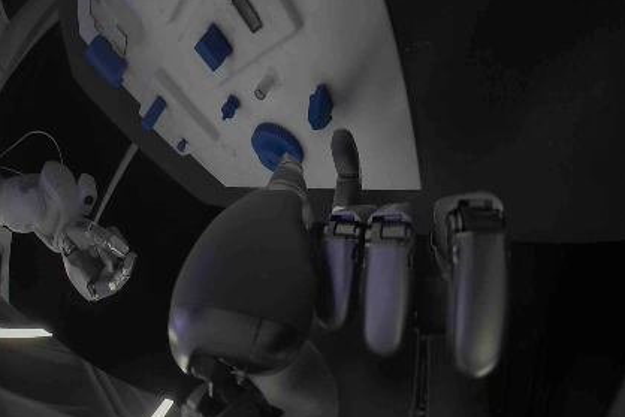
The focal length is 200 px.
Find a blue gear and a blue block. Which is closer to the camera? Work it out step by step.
Blue gear: at (271, 141), depth ≈ 20.1 cm
Blue block: at (213, 47), depth ≈ 12.1 cm
Comparison: 12.1 < 20.1
Closer to the camera: blue block
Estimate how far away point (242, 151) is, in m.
0.26
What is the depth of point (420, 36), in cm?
9.7
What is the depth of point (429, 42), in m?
0.10
